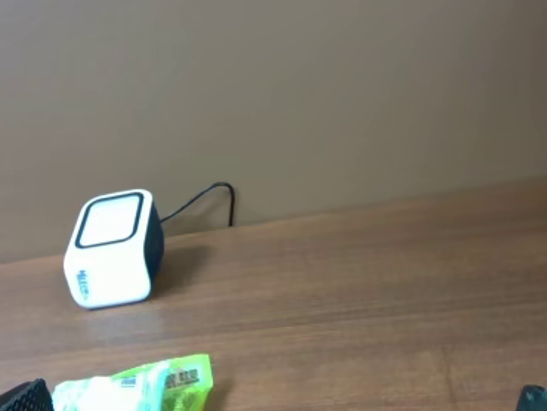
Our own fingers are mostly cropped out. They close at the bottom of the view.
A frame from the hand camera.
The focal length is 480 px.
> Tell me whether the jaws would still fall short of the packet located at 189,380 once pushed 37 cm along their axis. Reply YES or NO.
NO
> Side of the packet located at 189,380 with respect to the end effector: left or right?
Should be left.
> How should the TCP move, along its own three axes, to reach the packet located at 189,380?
Shift 6.8 cm left, 17.2 cm down and 19.8 cm forward.
